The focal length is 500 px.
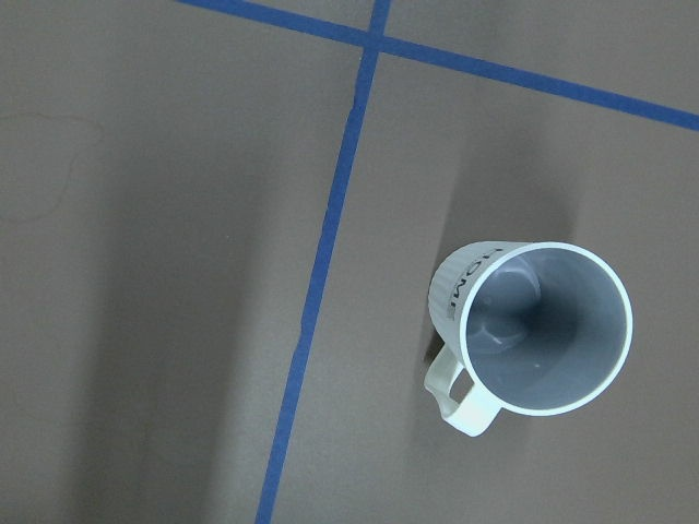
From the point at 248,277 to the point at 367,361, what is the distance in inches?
3.75

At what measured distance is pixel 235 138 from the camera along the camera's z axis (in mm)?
319

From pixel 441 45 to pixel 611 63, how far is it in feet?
0.36

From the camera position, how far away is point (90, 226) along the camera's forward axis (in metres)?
0.32

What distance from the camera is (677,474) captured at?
34.6cm

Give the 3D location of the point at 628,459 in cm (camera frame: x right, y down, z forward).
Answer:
(19.0, 13.6, 34.4)

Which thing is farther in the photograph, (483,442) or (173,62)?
(483,442)

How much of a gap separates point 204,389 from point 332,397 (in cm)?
8.4

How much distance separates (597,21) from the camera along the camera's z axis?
0.32 m

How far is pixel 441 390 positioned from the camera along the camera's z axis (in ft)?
1.04

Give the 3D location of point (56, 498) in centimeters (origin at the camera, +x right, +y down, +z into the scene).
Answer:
(-19.5, 15.7, 33.2)

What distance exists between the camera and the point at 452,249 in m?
0.33

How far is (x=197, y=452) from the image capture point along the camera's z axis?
0.33 metres

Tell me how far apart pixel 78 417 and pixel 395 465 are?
0.21 metres

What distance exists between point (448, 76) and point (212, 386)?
251 mm

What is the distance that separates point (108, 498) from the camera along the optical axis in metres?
0.33

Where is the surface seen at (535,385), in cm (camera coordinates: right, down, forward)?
(10.1, 6.9, 27.6)

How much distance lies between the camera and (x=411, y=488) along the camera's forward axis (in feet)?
1.12

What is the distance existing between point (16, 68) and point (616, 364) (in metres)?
0.39

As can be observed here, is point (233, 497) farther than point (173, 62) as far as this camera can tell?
Yes
